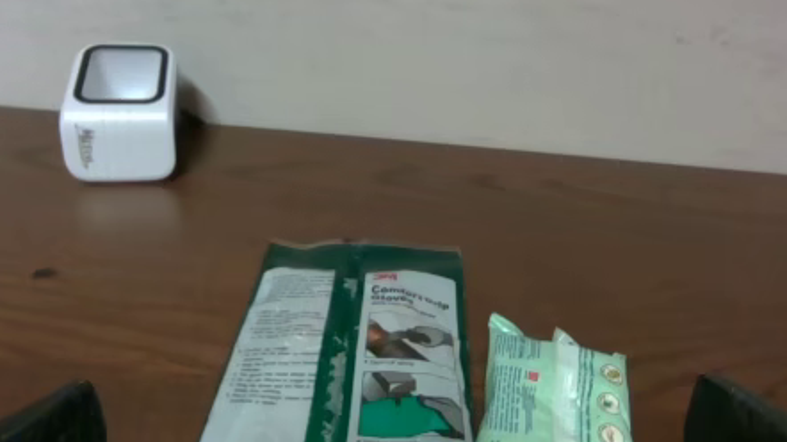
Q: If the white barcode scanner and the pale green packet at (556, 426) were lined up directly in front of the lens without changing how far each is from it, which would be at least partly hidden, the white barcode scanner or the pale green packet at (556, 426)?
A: The white barcode scanner
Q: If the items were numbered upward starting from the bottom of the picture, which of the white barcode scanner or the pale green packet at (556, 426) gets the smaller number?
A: The pale green packet
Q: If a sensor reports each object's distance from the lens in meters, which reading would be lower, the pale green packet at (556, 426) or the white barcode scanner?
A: The pale green packet
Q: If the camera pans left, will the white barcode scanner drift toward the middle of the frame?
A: Yes
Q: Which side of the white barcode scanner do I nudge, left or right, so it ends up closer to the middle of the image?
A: Left
